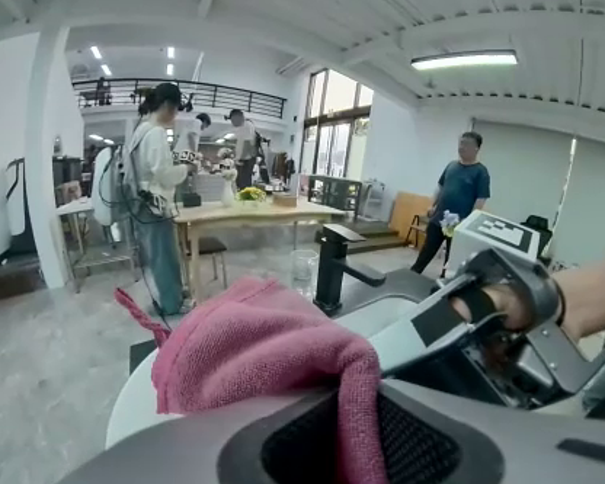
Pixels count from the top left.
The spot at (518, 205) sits 246 cm from the camera.
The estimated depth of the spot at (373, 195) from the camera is 434 cm.
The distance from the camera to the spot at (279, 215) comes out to 172 cm.
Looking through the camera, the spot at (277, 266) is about 259 cm away.
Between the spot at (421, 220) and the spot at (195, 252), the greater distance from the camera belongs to the spot at (421, 220).
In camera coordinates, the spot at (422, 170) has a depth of 374 cm.
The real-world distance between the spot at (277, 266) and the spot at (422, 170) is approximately 327 cm.
